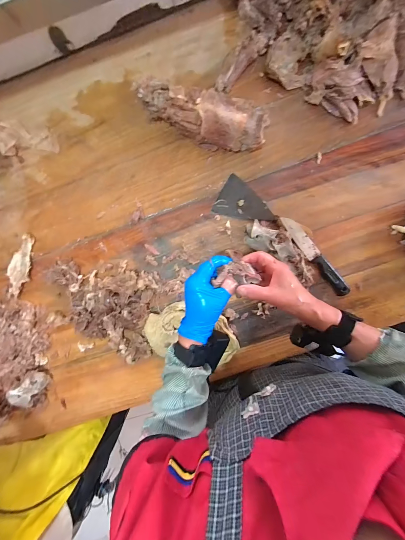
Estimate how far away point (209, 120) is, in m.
0.449
